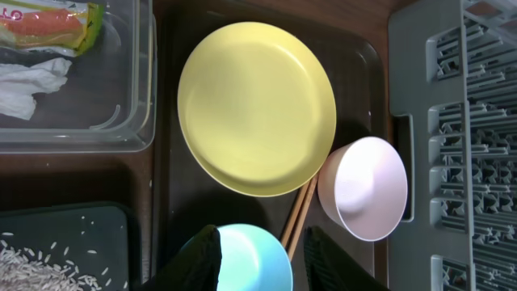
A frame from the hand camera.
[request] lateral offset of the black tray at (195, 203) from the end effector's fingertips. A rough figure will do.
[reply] 6 cm left
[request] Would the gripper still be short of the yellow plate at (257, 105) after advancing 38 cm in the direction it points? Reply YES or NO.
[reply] NO
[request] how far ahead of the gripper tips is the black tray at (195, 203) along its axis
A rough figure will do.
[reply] 14 cm
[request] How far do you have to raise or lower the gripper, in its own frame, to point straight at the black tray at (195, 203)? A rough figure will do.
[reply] 9 cm down
